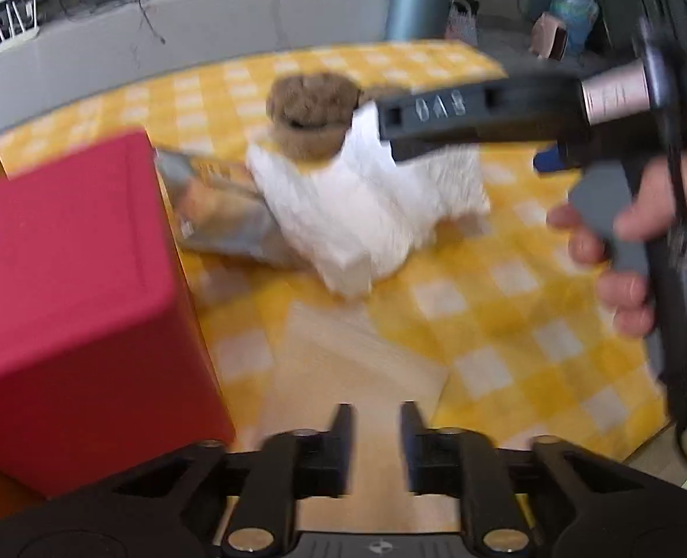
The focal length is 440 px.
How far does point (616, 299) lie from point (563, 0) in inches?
99.79

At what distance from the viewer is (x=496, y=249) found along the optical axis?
11.76 inches

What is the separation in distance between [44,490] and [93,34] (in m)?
1.57

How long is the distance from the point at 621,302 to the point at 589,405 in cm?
10.7

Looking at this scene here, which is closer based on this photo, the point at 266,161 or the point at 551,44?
the point at 266,161

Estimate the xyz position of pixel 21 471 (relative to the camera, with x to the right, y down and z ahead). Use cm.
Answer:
(-14.2, 7.8, 13.5)

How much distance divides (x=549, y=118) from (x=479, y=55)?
521 millimetres

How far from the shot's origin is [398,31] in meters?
1.50

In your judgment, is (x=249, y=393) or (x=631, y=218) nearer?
(x=631, y=218)

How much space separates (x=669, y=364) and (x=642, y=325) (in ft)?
0.07

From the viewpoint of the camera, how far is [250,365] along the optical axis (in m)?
0.23

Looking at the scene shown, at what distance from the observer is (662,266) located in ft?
0.43

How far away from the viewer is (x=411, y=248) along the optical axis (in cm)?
28.8

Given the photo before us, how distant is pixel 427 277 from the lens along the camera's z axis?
0.914 feet

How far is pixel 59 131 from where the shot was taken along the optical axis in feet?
1.28

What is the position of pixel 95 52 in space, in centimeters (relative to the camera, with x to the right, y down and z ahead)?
(-88.7, -81.1, 120.5)

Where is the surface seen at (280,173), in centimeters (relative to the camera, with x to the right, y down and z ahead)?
(-4.0, -6.6, 26.6)

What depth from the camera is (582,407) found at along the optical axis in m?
0.22

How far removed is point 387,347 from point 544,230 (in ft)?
0.56

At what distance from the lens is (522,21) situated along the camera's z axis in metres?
2.06

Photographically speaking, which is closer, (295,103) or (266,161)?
(266,161)

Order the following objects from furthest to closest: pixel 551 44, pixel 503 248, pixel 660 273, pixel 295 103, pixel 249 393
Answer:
pixel 551 44 → pixel 295 103 → pixel 503 248 → pixel 249 393 → pixel 660 273

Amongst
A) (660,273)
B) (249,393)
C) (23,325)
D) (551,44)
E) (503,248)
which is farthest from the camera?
(551,44)
